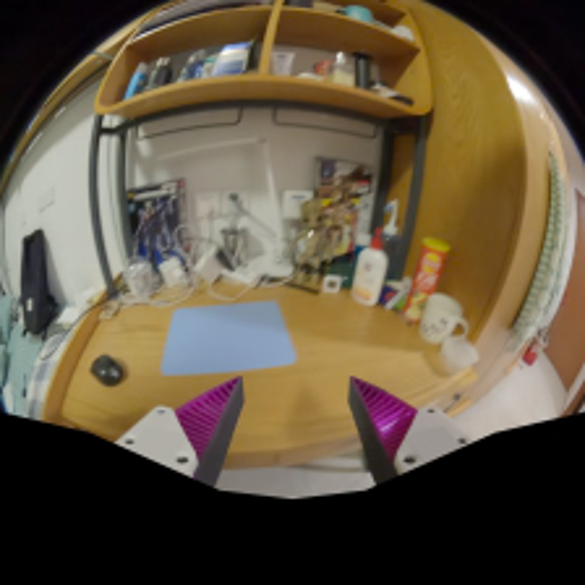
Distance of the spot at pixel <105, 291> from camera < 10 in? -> Nope.
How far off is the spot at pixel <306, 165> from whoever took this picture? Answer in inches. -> 24.1 in.
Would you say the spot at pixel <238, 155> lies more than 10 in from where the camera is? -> Yep.
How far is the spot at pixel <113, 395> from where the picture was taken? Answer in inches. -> 10.7 in.
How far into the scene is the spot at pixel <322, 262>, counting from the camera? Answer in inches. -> 25.8 in.
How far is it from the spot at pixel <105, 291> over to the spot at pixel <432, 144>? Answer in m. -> 0.958 m.
